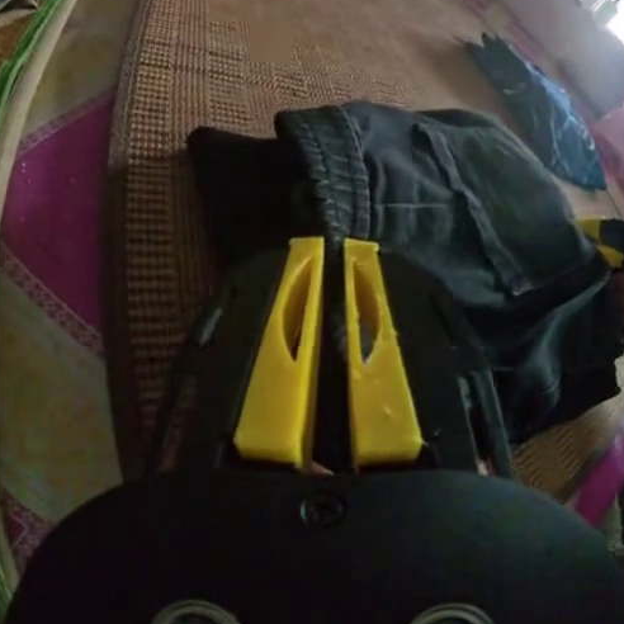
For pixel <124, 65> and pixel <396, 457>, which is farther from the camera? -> pixel <124, 65>
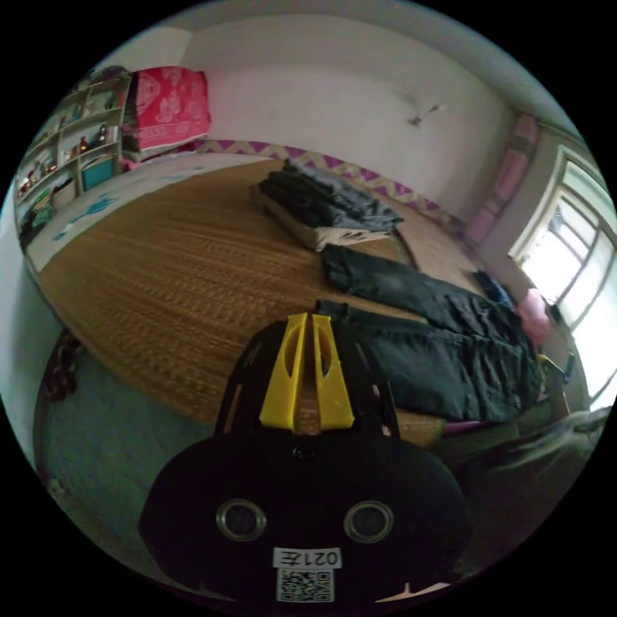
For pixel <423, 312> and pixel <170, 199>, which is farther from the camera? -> pixel <170, 199>
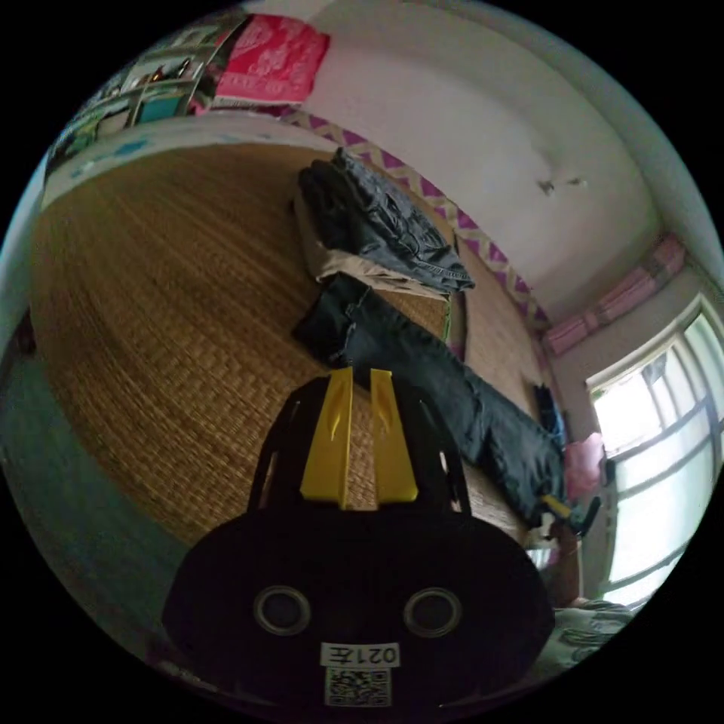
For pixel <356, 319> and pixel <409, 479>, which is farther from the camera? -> pixel <356, 319>
